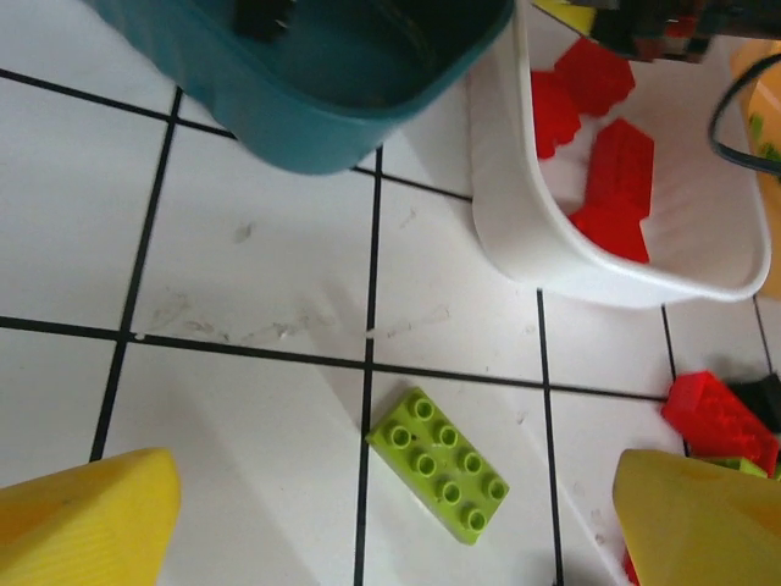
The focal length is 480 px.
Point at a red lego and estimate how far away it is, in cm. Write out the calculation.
Position in the image: (598, 78)
Opposite edges: (568, 50), (619, 102)
Size in pixels = sqrt((619 - 568)^2 + (102 - 50)^2) = 73 px
Real size ≈ 4.8 cm
Depth = focal length * real size / size in pixels = 480 * 4.8 / 73 = 31.6 cm
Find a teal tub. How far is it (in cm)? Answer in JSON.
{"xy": [330, 73], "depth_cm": 25.3}
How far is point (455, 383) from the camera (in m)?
0.231
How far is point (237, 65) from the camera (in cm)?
16.3
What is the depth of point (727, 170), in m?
0.283
